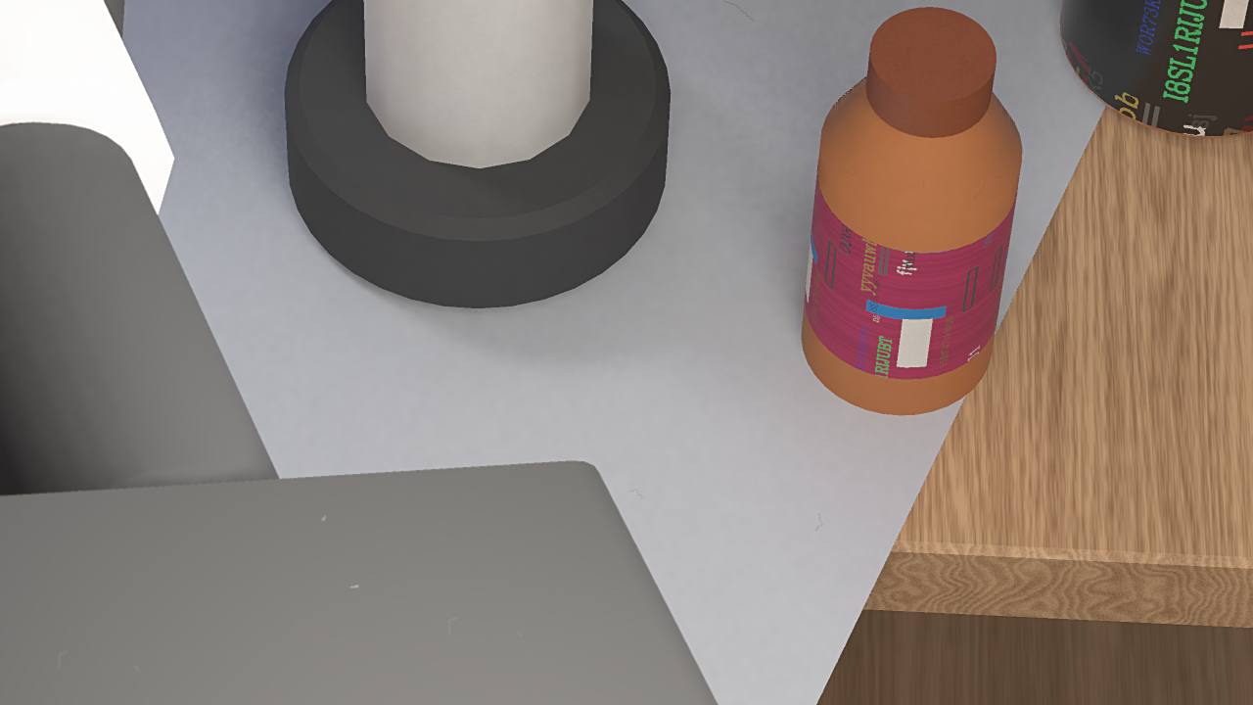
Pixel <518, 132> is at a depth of 108.1 cm.
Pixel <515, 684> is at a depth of 59.7 cm.
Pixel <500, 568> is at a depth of 61.2 cm.
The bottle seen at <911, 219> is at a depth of 102.8 cm.
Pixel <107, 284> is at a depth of 61.6 cm.
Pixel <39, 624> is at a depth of 56.8 cm.
